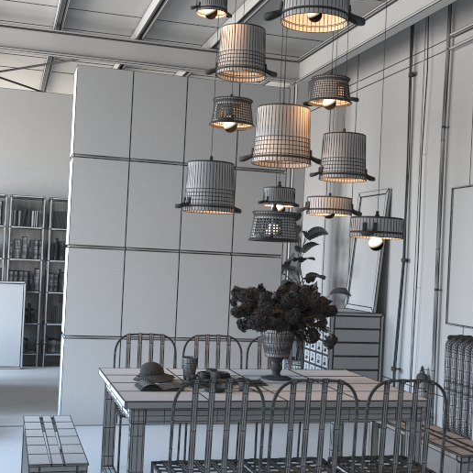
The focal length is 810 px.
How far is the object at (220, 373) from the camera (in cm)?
520.7
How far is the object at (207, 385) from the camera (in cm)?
489.0
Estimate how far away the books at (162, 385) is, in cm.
468.0
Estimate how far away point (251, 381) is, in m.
5.08
